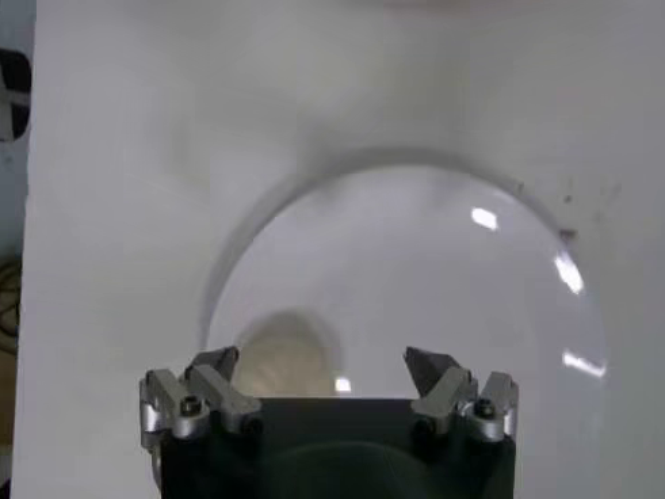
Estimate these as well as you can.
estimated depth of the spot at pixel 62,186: 33.1 cm
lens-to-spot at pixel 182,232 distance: 34.3 cm
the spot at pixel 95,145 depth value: 33.6 cm
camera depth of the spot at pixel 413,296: 36.5 cm
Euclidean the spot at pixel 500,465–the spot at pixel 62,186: 34.5 cm
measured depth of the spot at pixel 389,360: 36.1 cm
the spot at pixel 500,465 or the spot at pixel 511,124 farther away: the spot at pixel 511,124
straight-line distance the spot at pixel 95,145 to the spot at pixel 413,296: 28.1 cm
